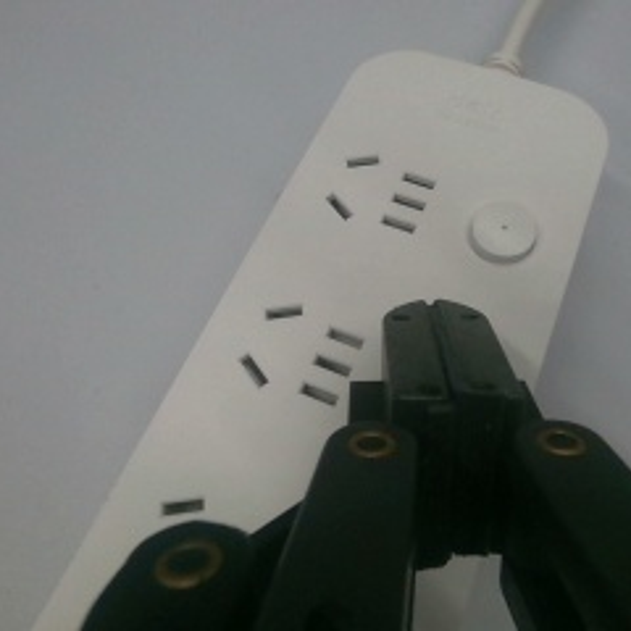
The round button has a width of 1.5 cm.
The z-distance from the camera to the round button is 12.4 cm.
